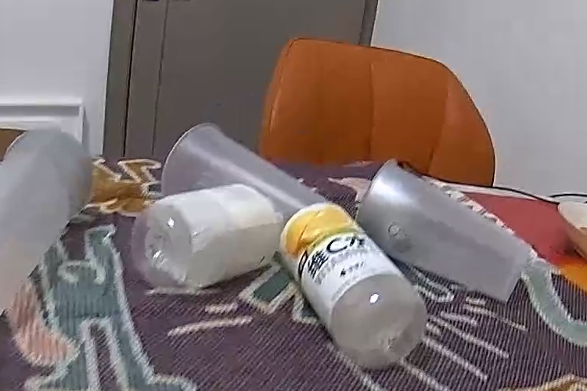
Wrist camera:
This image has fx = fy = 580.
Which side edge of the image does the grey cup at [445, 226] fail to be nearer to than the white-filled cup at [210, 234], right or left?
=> left
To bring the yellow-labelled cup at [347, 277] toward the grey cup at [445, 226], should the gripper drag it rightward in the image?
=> yes
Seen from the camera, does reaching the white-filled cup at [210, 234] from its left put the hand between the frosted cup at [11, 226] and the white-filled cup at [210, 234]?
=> yes
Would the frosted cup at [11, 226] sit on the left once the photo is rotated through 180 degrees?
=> no
